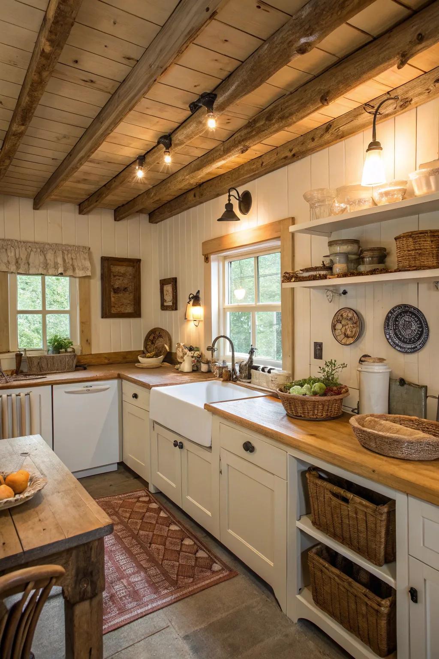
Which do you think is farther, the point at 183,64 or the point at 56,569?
the point at 183,64

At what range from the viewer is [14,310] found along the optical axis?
151 inches

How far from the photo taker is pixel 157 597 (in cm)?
209

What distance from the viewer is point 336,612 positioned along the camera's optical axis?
1.71 metres

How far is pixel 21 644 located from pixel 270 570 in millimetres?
1299

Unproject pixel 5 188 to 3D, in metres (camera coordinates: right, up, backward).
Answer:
(-1.84, 1.22, -3.64)

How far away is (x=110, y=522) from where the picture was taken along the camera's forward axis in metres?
1.32

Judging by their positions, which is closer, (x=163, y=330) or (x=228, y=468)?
(x=228, y=468)

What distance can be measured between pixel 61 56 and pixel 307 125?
1302 millimetres

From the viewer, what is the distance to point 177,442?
2.80 metres

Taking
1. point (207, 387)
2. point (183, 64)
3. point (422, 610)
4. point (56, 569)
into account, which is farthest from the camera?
point (207, 387)

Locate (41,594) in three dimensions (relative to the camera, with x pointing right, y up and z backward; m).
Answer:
(-0.42, -0.63, -1.01)

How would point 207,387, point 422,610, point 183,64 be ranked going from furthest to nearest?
point 207,387, point 183,64, point 422,610

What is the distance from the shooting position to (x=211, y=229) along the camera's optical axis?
11.8 feet

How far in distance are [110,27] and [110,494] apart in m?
2.97

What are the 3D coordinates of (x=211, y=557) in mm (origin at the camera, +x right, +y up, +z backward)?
(-45, -1297, -2408)

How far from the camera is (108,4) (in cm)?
150

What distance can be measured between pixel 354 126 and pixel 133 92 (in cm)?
113

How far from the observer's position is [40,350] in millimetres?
3988

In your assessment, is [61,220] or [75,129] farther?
[61,220]

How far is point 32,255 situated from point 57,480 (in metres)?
2.80

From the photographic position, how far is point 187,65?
1.83 m

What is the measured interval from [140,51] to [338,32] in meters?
0.80
